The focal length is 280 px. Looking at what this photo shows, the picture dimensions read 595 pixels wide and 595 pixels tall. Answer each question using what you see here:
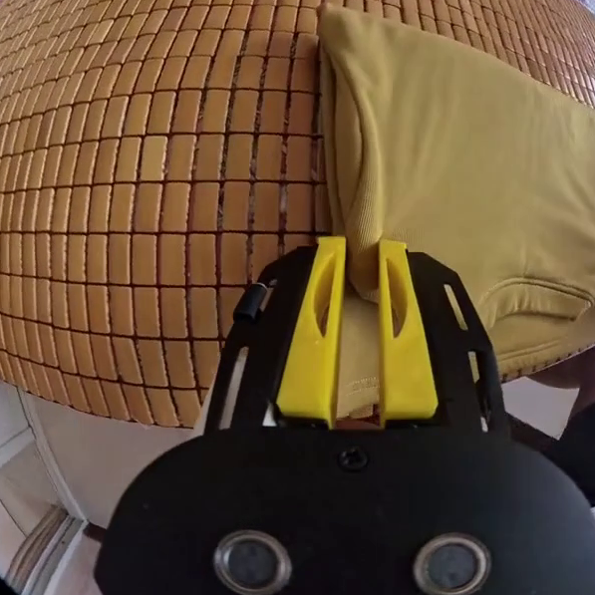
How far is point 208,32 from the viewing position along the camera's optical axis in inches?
7.14

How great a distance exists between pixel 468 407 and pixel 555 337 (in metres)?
0.281

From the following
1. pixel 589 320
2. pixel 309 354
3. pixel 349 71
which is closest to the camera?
pixel 309 354

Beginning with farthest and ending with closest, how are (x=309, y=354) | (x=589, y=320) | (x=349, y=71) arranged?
(x=589, y=320) → (x=349, y=71) → (x=309, y=354)

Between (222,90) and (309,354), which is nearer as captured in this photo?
(309,354)

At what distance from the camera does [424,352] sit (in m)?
0.073

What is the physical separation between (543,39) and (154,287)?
0.641 metres

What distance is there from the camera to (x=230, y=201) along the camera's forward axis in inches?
7.97

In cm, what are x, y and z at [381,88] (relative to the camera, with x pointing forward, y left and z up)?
(16.7, -5.8, 15.9)

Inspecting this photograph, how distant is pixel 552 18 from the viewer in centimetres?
18.3

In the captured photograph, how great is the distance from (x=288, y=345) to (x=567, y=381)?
67.8 cm

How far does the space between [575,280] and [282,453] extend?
0.340m

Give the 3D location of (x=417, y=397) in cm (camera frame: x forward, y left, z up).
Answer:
(6.5, -2.8, -2.6)

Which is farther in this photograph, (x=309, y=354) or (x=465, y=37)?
(x=465, y=37)

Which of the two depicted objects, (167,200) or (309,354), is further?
(167,200)

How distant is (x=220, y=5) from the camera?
17.7 cm

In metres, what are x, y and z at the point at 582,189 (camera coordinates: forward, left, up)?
(0.187, -0.319, 0.107)

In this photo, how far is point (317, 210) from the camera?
205 mm

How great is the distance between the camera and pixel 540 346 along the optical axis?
0.217 metres

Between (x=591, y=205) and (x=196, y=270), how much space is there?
16.53 inches

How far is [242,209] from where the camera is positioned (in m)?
0.203

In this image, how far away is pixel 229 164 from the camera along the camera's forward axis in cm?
19.9

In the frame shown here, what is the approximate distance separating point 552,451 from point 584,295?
30.2 centimetres
